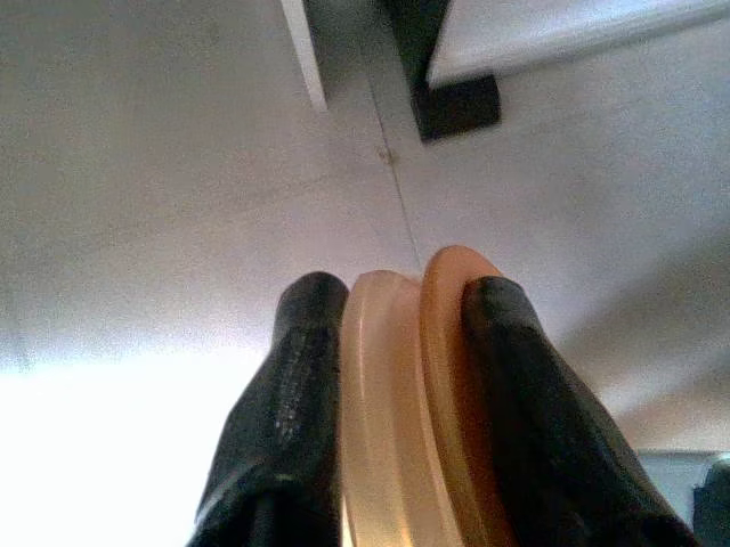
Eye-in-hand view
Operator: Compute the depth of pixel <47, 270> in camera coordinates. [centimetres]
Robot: It's about 65.5 centimetres away.
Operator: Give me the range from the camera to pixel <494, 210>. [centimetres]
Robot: It's 65.2 centimetres away.
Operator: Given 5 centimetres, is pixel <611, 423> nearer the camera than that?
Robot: No
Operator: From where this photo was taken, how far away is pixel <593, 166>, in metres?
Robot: Depth: 0.652 metres.
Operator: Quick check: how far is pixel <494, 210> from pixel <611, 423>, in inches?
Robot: The distance is about 24.1 inches.
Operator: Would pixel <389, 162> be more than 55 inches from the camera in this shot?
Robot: No
